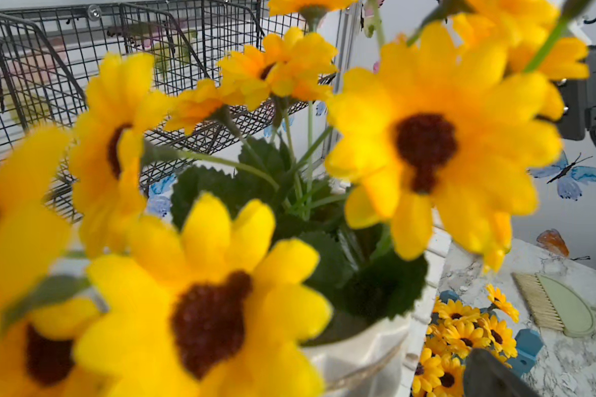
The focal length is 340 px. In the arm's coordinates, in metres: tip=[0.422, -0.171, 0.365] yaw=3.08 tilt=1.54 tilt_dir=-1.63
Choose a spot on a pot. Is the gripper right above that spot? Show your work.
Pot: at (351, 385)
Going straight down, the gripper lands at: (289, 361)
Gap right in the image: about 0.019 m
Gap up in the image: about -0.002 m
Image right, in the arm's axes = (cos(yaw), sin(yaw)) = (cos(3.08), sin(3.08)) = (-0.998, 0.062)
Image up, in the arm's axes = (-sin(yaw), cos(yaw)) = (-0.062, -0.998)
Move = gap right * image right + gap up * image up = 0.019 * (-0.998, 0.062) + (-0.002) * (-0.062, -0.998) = (-0.019, 0.003) m
Target = tip + move = (0.422, -0.171) + (-0.019, 0.003) = (0.403, -0.168) m
Distance to move = sqrt((-0.019)^2 + 0.003^2) = 0.019 m
Lined up (within 0.02 m)? 0.019 < 0.02, so yes
